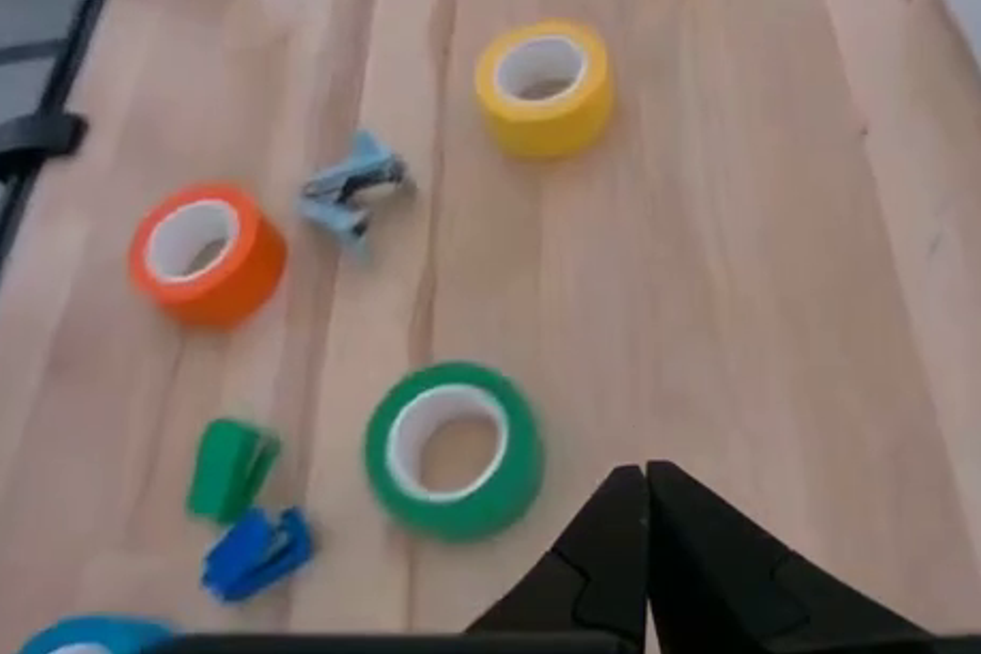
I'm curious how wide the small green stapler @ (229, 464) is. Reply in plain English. Looks like 2.6 cm.
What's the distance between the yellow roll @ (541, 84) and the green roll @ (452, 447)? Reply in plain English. The distance is about 18.3 cm.
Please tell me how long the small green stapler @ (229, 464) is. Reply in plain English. About 3.9 cm.
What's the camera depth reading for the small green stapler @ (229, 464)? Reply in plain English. It's 25.7 cm away.
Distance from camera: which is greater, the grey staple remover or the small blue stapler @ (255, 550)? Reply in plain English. That would be the grey staple remover.
